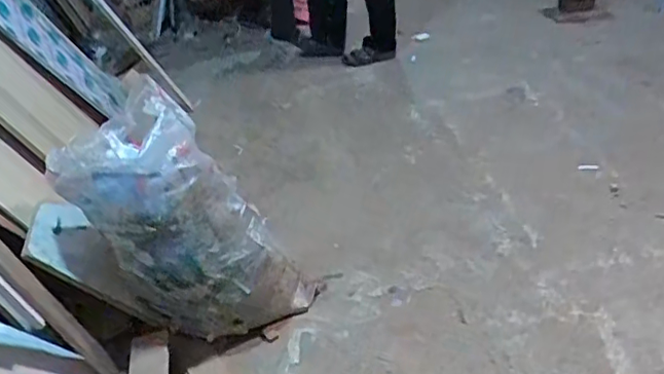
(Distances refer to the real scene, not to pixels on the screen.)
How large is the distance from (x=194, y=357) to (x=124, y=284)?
0.985 feet

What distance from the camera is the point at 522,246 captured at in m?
1.794

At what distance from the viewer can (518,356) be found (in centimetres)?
148.1

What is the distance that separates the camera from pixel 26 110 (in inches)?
74.43

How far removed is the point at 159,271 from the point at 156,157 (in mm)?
294

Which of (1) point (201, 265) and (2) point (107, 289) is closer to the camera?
(1) point (201, 265)

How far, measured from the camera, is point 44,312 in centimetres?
136.7

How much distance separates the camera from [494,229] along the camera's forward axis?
6.129 ft

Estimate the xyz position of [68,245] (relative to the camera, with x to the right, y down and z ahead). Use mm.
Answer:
(-727, 160, 1611)

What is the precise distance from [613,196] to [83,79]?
2078 millimetres

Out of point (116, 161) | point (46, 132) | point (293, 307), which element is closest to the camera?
point (116, 161)

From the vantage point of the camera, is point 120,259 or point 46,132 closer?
point 120,259

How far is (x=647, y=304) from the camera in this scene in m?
1.561

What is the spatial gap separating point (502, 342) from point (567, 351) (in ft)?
0.529

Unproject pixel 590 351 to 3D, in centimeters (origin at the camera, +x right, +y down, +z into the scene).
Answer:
(62.9, 40.2, 142.3)

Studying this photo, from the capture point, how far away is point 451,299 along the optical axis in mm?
1668

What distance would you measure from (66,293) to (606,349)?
4.441ft

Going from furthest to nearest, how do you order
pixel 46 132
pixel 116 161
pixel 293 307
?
pixel 46 132
pixel 293 307
pixel 116 161

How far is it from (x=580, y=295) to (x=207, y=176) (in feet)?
3.469

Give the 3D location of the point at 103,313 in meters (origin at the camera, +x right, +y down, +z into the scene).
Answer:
(-0.603, 0.335, 1.542)

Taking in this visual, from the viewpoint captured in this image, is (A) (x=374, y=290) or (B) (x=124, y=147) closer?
(B) (x=124, y=147)

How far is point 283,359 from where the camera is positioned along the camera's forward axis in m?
1.563

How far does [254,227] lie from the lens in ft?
5.212
